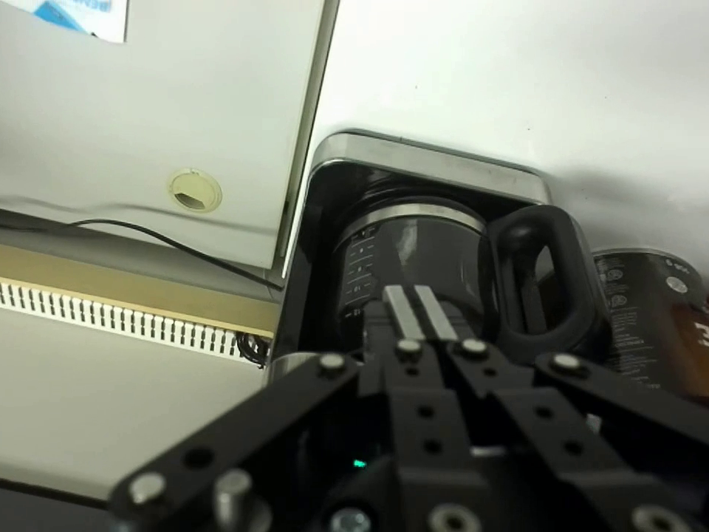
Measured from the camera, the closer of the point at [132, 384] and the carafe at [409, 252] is the carafe at [409, 252].
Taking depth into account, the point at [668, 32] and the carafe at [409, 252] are 0.230 m apart.
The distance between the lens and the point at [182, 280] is 0.769 m.
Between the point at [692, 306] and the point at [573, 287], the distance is 0.208 m.
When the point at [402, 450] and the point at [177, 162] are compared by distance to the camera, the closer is the point at [402, 450].
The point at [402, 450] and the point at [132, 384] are 0.634 m apart.
